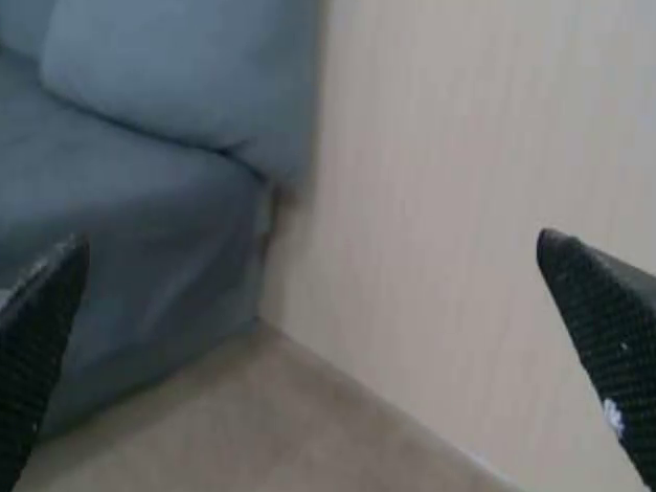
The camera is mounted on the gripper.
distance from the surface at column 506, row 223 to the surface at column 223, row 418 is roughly 19.6 inches
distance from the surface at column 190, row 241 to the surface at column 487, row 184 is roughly 18.2 inches
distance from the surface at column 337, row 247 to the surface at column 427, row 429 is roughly 11.5 inches
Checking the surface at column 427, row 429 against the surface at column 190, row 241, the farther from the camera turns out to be the surface at column 427, row 429.
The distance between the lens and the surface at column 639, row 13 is 25.5 inches.
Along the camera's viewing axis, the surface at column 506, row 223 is 31.0 inches out.
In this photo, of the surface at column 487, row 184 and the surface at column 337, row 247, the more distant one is the surface at column 337, row 247.
